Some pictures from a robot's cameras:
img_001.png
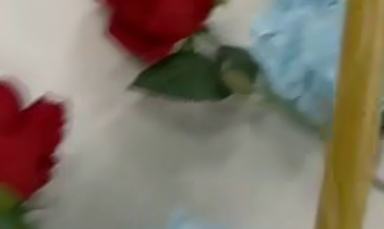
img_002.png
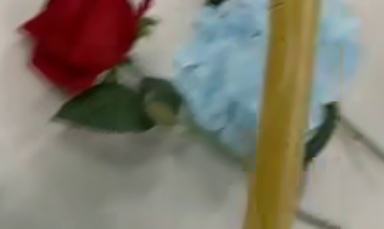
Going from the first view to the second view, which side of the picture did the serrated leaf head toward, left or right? left
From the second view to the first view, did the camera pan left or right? left
